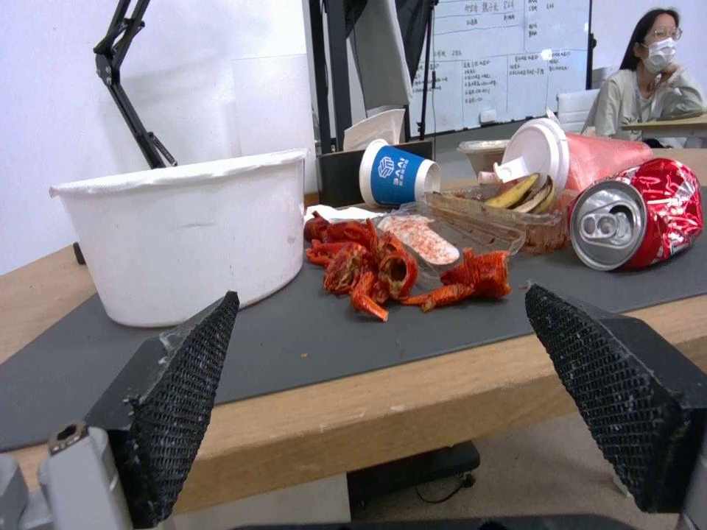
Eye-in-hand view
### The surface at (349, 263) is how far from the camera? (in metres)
0.302 m, roughly.

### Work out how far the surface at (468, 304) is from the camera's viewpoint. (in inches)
9.6 in.

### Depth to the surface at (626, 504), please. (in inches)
41.7 in.

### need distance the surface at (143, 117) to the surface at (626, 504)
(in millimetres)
Close to 1496 mm.

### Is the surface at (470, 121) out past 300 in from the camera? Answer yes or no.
no

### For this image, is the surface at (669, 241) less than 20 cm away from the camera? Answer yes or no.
no

